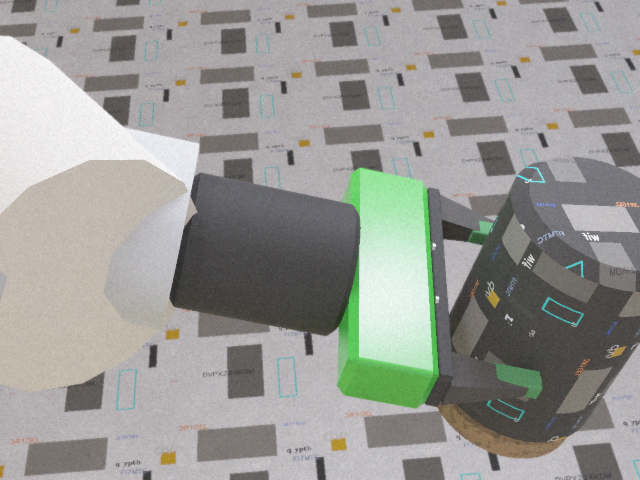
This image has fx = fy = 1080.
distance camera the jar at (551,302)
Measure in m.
0.446 m

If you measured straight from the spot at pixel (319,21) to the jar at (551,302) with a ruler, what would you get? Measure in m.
2.239 m

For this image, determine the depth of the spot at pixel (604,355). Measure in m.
0.463 m

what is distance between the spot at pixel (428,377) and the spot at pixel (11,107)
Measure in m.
0.199 m

